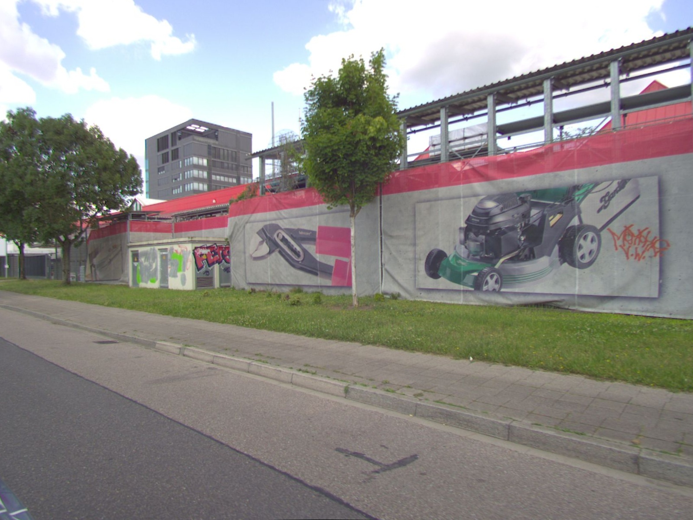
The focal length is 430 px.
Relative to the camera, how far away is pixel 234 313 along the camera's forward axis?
39.7ft

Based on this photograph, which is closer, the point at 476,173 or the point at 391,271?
the point at 476,173

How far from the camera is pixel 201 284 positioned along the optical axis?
22471 millimetres

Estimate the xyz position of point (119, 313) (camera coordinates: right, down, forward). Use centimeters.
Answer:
(-762, 177, 1417)

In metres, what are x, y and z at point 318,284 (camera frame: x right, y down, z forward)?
(-1.06, 0.88, 16.00)

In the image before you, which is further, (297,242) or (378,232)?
(297,242)

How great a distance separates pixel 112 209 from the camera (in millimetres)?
25862

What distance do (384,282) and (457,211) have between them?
128 inches

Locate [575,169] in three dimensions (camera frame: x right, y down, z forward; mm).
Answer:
(5421, -2094, 10497)

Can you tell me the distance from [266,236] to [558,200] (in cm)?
1101

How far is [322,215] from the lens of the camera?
51.7 ft

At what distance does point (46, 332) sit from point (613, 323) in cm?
1342

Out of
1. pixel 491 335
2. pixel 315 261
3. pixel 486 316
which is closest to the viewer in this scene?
pixel 491 335

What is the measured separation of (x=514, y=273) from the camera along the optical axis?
1145 centimetres

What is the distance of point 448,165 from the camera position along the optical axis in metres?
12.6

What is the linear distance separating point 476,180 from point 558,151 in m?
2.11

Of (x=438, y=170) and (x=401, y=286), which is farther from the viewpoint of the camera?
(x=401, y=286)

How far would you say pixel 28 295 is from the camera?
24.1 m

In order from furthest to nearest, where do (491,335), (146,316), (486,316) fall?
(146,316) > (486,316) > (491,335)

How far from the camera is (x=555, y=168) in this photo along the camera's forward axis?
10759 mm

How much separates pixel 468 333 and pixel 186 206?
47568 millimetres

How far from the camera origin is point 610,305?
10028mm

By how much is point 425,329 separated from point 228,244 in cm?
1724
